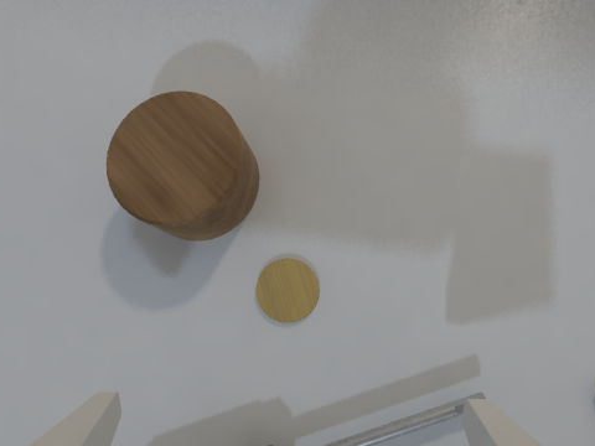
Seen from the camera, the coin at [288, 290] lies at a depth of 171 mm.
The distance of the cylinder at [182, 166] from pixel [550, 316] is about 132 mm.
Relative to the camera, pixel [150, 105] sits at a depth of 159 mm.
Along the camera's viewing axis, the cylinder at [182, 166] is 153 mm out.
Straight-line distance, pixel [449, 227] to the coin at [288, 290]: 62 mm.
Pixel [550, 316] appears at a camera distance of 161 mm.
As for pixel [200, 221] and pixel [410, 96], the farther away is pixel [410, 96].
